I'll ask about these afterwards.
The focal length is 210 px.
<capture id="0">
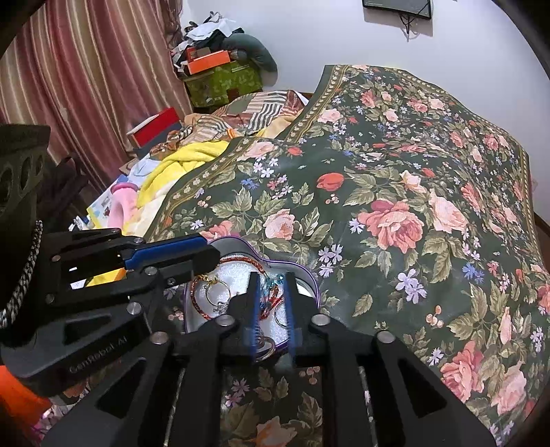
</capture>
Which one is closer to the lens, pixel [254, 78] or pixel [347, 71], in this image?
Pixel [347, 71].
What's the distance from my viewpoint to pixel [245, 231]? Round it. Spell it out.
Twenty-one centimetres.
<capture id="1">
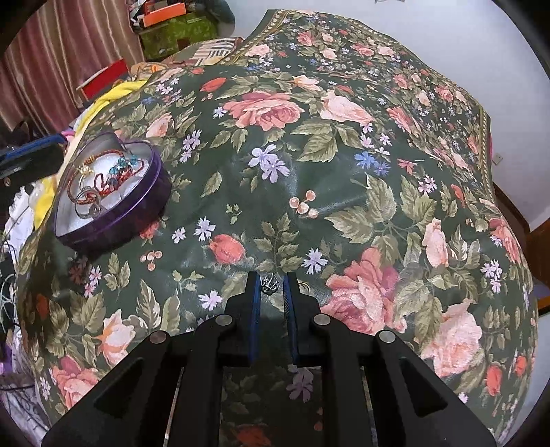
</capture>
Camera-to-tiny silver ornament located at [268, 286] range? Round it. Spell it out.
Twelve centimetres.
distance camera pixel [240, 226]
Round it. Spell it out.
Thirteen centimetres.
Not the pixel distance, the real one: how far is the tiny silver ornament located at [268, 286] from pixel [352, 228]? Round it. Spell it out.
Six centimetres.
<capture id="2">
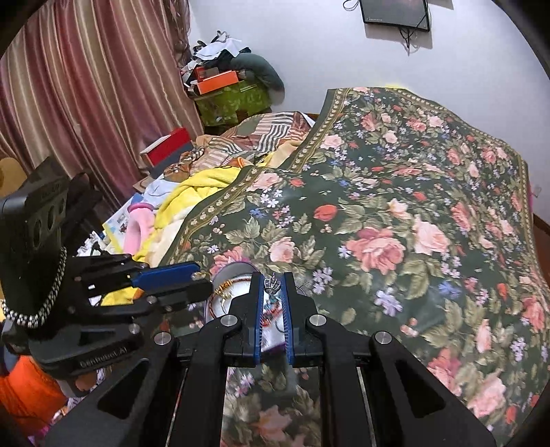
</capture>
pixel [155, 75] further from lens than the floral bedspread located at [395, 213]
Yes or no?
Yes.
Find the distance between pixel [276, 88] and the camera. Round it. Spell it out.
One hundred forty-four centimetres.
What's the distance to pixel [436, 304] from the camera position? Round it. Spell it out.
Fifteen centimetres.
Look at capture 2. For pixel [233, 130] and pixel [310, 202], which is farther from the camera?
Pixel [233, 130].
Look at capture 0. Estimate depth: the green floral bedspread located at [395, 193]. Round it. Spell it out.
Eighteen centimetres.
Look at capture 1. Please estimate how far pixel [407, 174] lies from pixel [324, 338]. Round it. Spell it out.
Twelve centimetres.
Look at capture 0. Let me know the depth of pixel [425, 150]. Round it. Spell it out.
Thirty centimetres.
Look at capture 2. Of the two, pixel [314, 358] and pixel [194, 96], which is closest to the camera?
Pixel [314, 358].
